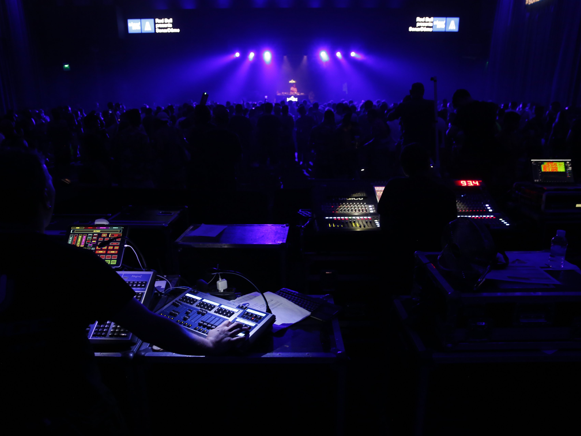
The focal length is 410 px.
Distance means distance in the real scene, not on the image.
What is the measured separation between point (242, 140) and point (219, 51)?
34.5 ft

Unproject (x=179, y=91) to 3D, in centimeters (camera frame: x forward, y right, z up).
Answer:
(1725, -474, 542)

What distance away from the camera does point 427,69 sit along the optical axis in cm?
1636

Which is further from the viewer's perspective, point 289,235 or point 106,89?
point 106,89

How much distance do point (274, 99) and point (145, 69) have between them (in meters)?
5.96

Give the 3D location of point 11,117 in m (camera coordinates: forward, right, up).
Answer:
(8.10, -5.65, 2.04)

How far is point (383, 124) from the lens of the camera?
584 centimetres

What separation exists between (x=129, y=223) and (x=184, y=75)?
611 inches

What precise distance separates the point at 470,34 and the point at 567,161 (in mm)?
13060

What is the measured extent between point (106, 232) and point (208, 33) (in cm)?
1478

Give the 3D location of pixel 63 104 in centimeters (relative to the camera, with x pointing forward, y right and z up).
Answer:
(1603, -907, 454)

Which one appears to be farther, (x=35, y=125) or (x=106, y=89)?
(x=106, y=89)

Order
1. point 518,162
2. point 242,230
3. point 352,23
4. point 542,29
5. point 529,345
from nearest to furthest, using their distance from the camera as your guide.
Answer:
point 529,345, point 242,230, point 518,162, point 542,29, point 352,23

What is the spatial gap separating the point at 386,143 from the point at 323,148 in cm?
94

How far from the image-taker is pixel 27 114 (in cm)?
874

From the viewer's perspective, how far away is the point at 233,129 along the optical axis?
22.9 ft

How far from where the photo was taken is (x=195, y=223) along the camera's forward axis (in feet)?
12.4

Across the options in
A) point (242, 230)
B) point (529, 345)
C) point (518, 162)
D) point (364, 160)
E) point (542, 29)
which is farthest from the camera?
point (542, 29)

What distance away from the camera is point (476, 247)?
170cm

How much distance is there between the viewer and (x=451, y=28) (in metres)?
13.4

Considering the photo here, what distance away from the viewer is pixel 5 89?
42.7 feet

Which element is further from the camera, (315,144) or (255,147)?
(255,147)

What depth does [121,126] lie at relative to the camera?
5.66 metres
